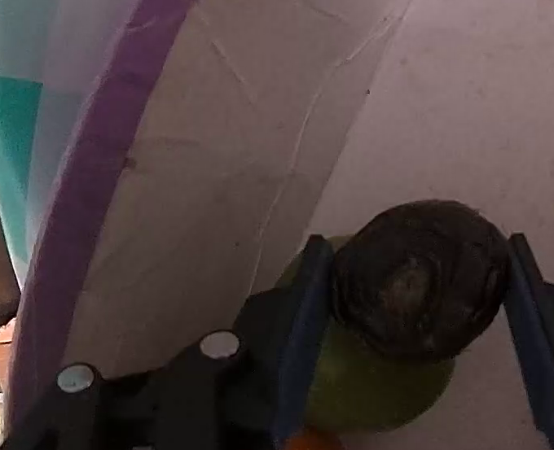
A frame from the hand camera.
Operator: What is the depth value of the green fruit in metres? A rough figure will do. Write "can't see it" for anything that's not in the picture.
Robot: 0.13
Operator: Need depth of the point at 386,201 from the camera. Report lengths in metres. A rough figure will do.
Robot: 0.19
